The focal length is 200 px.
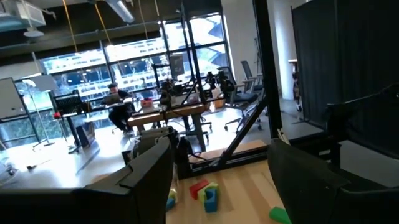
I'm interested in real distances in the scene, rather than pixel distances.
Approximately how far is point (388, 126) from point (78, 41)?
16.145ft

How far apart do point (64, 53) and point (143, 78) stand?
1593 mm

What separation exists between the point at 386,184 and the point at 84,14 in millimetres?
5052

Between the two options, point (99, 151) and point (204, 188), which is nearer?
point (204, 188)

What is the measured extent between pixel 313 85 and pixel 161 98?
2158mm

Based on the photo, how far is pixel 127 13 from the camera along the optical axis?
12.093 feet

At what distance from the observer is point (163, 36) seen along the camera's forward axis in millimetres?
3946

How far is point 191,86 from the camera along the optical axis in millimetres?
2410

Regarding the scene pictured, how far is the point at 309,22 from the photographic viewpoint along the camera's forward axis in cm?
262.1

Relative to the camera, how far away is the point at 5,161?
361.5cm

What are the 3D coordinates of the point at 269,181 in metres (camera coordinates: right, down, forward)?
(0.207, 0.205, 0.610)

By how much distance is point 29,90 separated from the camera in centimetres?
377.1

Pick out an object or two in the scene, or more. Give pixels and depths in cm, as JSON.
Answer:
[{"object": "seated person", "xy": [119, 109], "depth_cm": 388.8}]

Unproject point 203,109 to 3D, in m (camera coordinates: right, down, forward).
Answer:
(0.016, -0.043, 2.068)

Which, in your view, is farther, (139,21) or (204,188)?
(139,21)

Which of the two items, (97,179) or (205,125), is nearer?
(97,179)

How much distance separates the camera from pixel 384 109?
76.78 inches

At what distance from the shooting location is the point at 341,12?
209.3cm
